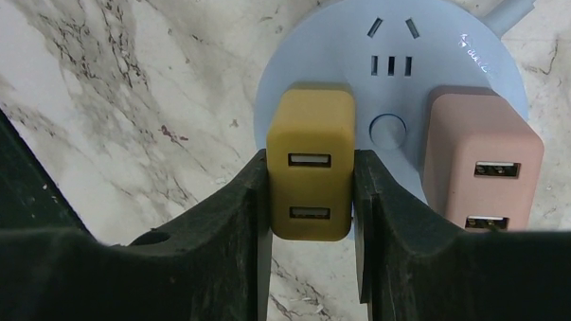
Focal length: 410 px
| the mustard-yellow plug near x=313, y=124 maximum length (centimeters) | 5 |
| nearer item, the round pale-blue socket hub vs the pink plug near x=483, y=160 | pink plug |
